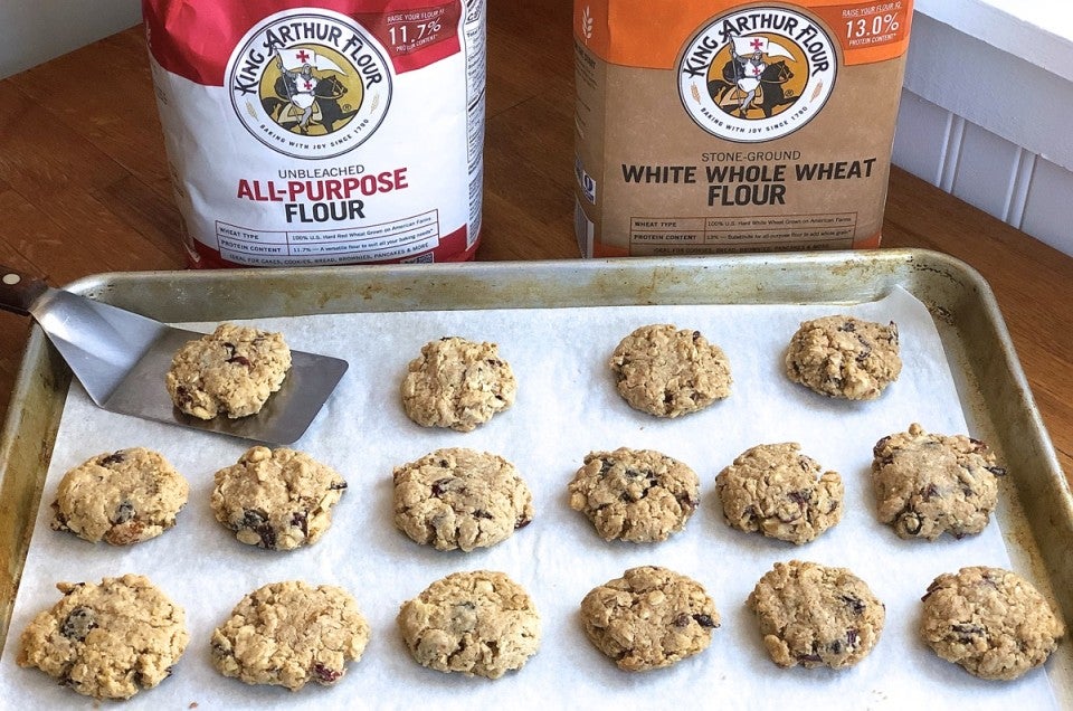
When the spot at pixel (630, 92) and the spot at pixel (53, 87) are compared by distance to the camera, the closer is the spot at pixel (630, 92).
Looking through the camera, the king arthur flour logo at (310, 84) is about 0.88 m away.
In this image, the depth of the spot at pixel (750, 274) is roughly 0.94 m.
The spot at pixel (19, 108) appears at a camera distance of 1.11 m.
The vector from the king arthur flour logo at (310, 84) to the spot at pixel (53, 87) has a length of 0.32 m.
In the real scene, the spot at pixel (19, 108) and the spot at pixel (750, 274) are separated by 0.48 m, point to point.
